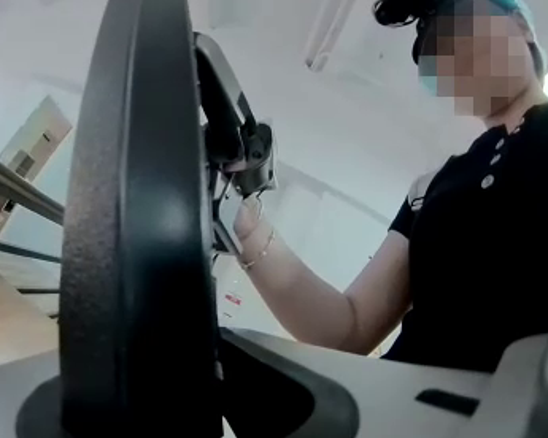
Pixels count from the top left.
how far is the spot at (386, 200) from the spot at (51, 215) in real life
9 feet
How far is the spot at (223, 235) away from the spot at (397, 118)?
10 feet
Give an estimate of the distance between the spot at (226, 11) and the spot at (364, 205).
8 feet
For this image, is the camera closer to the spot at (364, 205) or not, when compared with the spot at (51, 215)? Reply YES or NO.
NO
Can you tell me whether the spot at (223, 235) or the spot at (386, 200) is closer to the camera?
the spot at (223, 235)
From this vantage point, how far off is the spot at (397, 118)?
9 feet
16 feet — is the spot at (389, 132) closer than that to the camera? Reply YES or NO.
YES
